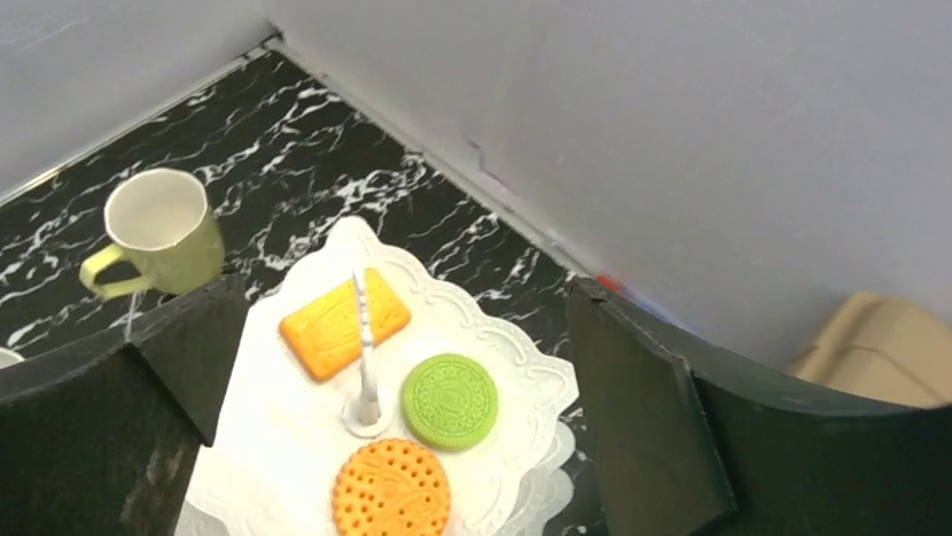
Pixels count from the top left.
Operator: So in this frame, is the gripper off to the right or the left of the orange biscuit seen at [343, 324]?
Robot: Right
Operator: Is the cake stand seen at [265, 456] at a distance of more than 70 mm from the gripper's fingertips, in a straight line? Reply YES or NO.
Robot: YES
Operator: Where the green cookie seen at [449, 399] currently is, that's where the cake stand seen at [265, 456] should go; what's the move in the camera's left/right, up/down and forward/back directions? I need it in mm.
Robot: Right by 78 mm / up by 20 mm / forward by 15 mm
Operator: As the frame is displayed, does the green cookie seen at [449, 399] sit down or up from the round orange cookie seen at [391, 491]?
Robot: Up
